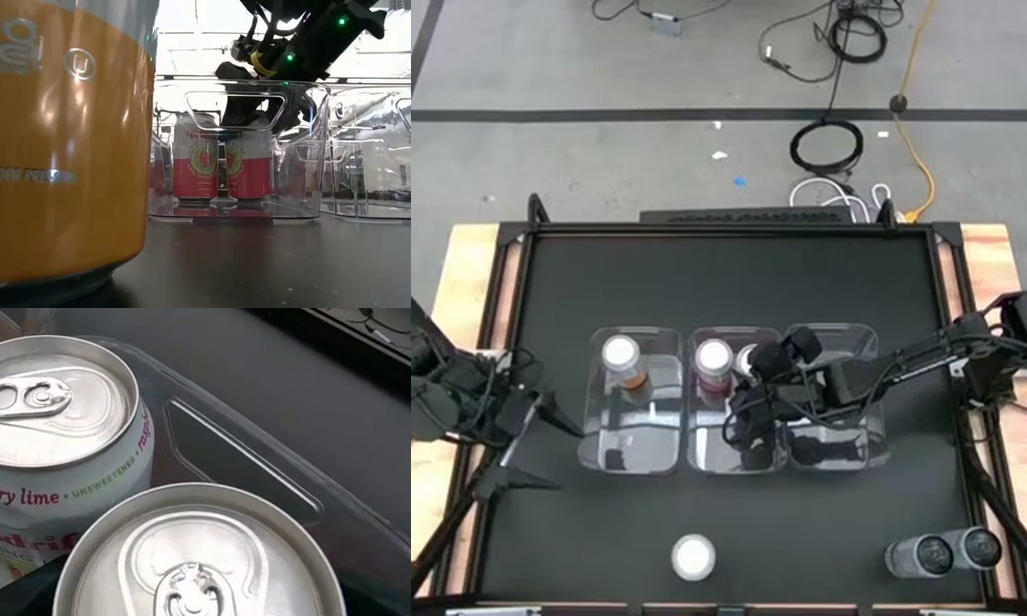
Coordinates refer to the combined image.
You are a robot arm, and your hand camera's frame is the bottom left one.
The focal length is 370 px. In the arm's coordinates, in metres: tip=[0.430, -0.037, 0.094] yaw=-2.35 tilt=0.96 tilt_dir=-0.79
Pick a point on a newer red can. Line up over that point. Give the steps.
Newer red can: at (197, 595)
Going straight down, the gripper lands at: (190, 566)
Offset right in the image ≈ -0.003 m
Offset up in the image ≈ -0.018 m
Image right, in the arm's axes = (cos(yaw), sin(yaw)) = (cos(-2.35), sin(-2.35)) = (-0.703, -0.711)
Image up, in the arm's axes = (-sin(yaw), cos(yaw)) = (0.711, -0.703)
Move = offset right × image right + offset up × image up = -0.003 × (-0.703, -0.711) + (-0.018) × (0.711, -0.703) = (-0.011, 0.015) m
Goal = tip + move = (0.430, -0.037) + (-0.011, 0.015) = (0.419, -0.022) m
Length of the move = √((-0.011)² + 0.015²) = 0.019 m
Lined up to begin with (within 0.02 m)? 0.019 < 0.02, so yes
